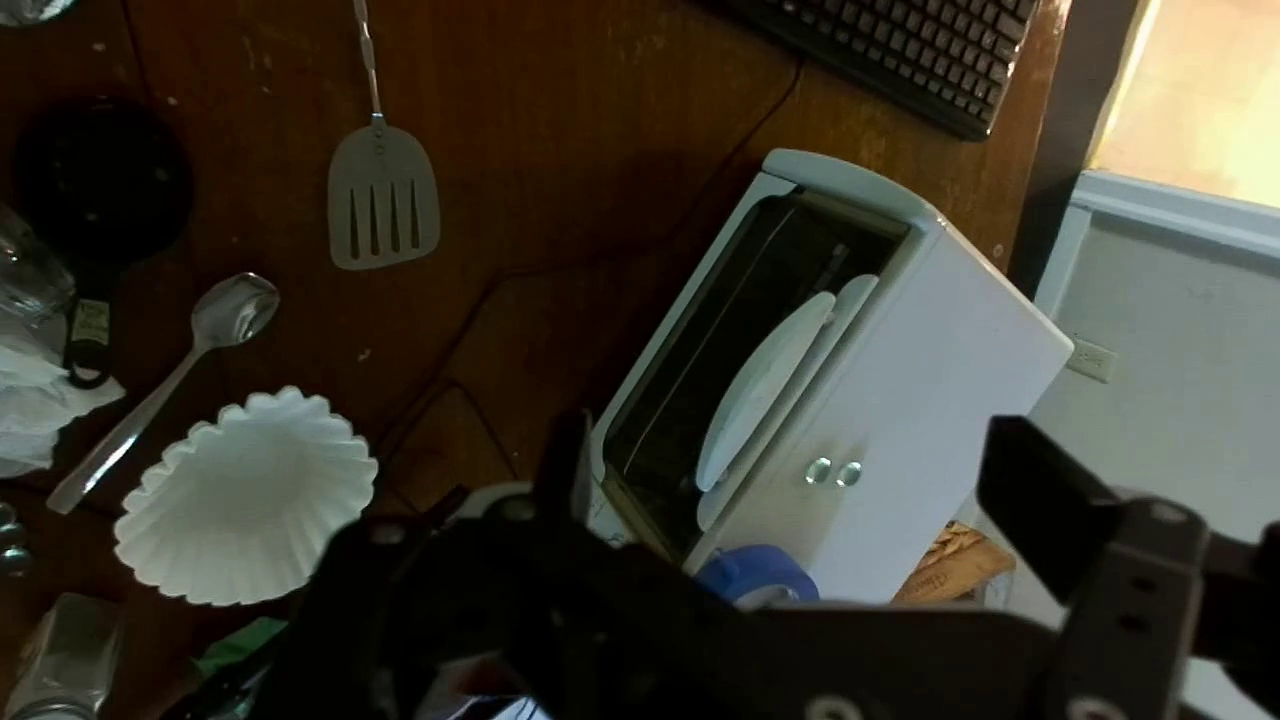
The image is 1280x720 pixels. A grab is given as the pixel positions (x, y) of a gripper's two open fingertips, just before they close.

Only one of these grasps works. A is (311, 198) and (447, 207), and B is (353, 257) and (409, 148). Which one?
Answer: A

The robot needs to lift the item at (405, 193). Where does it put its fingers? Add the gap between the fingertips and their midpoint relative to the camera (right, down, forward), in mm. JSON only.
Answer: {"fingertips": [[311, 205], [444, 225]], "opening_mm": 84, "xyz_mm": [-177, -98, 491]}

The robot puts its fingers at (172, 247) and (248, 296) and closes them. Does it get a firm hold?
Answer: No

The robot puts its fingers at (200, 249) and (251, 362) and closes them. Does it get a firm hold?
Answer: No

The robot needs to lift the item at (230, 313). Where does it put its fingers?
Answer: [[203, 278], [272, 327]]

